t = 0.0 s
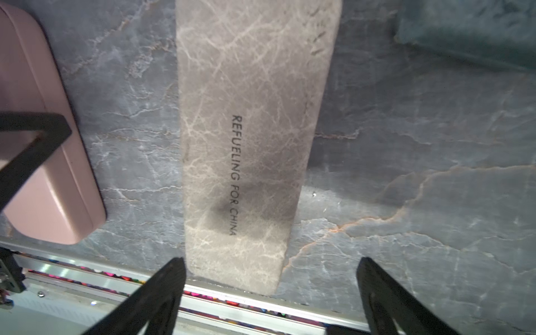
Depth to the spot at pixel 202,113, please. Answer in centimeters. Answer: about 8.9 centimeters
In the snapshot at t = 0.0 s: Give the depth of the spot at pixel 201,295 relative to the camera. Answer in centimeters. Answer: about 20.1 centimeters
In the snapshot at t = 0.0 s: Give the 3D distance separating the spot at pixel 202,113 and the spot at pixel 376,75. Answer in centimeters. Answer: about 9.4 centimeters
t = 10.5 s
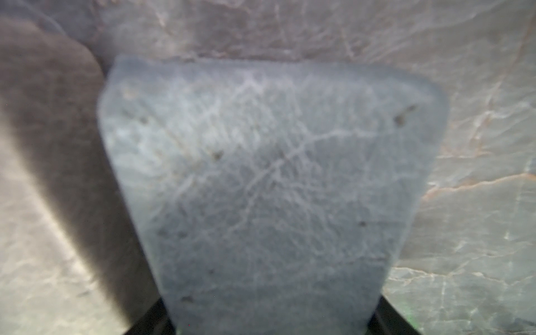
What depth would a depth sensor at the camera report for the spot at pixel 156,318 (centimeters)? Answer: about 6.3 centimeters
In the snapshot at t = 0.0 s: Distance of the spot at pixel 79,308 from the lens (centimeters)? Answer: about 25.3 centimeters
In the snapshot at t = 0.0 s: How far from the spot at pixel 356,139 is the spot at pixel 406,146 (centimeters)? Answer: about 2.9 centimeters
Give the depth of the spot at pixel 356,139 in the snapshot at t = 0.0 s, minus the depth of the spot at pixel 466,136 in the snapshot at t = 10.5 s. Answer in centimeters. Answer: 4.3 centimeters
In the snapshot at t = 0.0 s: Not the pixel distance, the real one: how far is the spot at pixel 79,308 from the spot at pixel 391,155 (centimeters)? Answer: about 40.4 centimeters
